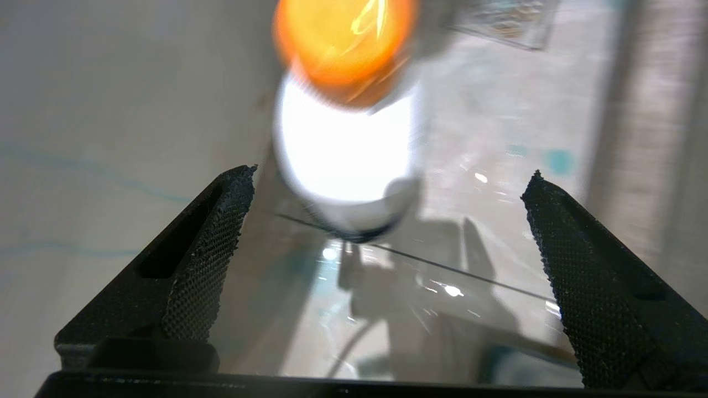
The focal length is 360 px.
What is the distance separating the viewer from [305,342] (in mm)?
336

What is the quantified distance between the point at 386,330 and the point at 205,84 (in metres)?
0.261

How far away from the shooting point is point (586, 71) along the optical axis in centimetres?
35.6

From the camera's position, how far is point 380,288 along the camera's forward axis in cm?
33.9

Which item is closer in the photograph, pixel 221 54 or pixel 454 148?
pixel 221 54

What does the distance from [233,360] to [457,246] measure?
0.241 meters

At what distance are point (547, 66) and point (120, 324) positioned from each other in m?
0.412

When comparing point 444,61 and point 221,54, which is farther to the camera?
point 444,61

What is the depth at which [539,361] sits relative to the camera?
0.300m

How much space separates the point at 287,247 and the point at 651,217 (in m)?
0.320

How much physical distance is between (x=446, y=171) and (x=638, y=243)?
0.558 ft

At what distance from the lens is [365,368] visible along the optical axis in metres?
0.329

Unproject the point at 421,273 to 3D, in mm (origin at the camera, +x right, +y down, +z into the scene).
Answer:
(64, 71, 339)

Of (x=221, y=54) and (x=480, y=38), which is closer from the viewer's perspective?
(x=221, y=54)

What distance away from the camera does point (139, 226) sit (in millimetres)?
236

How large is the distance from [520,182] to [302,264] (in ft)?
0.746

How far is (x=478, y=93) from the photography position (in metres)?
0.360

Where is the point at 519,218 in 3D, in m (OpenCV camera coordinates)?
(0.160, 0.018, 0.344)

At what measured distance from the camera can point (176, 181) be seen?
0.259 metres

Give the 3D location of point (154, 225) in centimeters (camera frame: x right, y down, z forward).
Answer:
(-14.1, 1.8, 24.8)

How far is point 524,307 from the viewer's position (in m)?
0.329
